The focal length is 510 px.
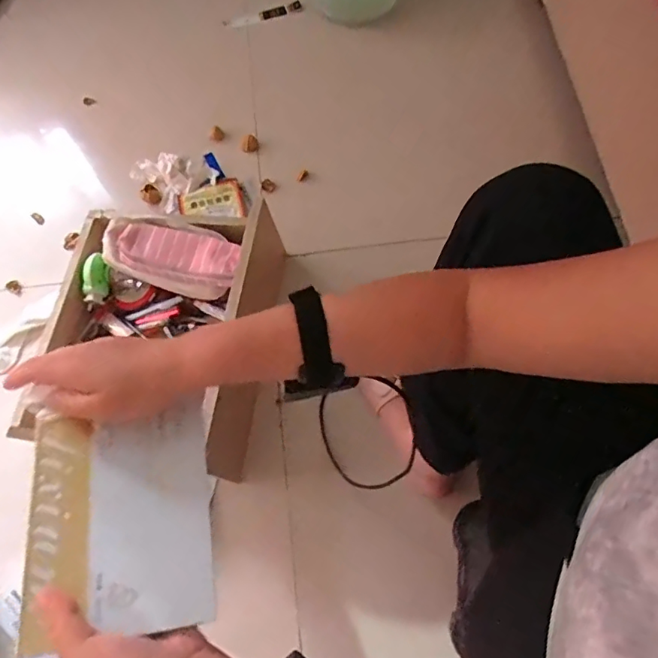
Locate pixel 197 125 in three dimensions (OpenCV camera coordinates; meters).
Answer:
(-0.251, -0.389, 0.984)

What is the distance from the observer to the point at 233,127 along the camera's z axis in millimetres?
986

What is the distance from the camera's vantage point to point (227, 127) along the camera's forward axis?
98.5 cm

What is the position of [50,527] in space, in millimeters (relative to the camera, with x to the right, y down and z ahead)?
(-199, 142, 367)

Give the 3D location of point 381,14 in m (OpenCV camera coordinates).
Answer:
(0.115, -0.694, 1.135)

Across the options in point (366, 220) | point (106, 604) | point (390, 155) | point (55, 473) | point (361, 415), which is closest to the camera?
point (106, 604)

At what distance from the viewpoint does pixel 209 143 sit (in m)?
0.982

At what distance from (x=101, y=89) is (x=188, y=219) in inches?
17.14

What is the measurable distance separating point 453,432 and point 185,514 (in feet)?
1.013

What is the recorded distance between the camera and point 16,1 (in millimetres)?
1106

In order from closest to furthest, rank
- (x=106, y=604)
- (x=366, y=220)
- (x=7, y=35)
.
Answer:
(x=106, y=604), (x=7, y=35), (x=366, y=220)

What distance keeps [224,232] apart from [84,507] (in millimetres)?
496

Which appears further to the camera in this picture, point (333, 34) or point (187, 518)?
point (333, 34)

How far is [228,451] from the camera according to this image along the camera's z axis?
0.741 meters

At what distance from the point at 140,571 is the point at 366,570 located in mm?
433

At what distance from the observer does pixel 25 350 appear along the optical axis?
82.7 centimetres

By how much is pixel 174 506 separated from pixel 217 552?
0.353 m

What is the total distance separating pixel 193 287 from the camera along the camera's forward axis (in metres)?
0.759

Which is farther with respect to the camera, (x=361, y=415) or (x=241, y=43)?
(x=241, y=43)

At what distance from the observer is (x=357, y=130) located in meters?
1.577

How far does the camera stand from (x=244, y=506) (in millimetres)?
734

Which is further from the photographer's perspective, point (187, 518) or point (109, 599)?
point (187, 518)

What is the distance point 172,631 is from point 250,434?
15.88 inches
